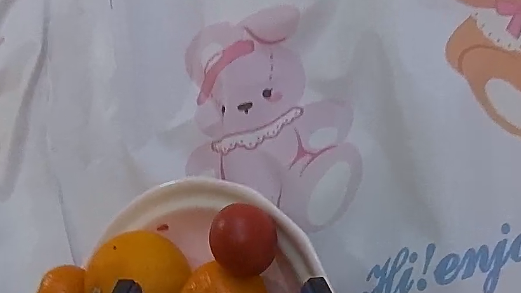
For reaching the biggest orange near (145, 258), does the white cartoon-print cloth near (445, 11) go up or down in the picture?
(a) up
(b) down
b
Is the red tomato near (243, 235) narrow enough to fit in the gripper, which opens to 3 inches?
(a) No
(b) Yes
b
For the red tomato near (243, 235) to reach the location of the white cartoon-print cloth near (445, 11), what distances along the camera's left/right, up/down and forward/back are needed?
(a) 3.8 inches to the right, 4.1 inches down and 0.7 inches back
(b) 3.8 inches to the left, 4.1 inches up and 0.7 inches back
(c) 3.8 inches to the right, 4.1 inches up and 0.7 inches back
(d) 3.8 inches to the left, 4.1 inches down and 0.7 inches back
c
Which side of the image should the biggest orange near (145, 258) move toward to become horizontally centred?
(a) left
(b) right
b
